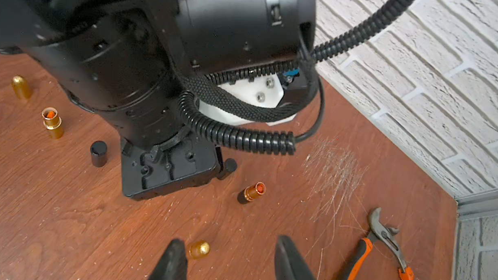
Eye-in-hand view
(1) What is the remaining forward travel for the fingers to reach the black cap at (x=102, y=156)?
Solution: approx. 230 millimeters
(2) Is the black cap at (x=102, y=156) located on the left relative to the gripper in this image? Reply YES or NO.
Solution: YES
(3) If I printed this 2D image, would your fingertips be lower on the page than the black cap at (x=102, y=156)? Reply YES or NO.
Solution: YES
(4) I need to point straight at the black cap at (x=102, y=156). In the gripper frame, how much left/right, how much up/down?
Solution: left: 180 millimeters; down: 137 millimeters
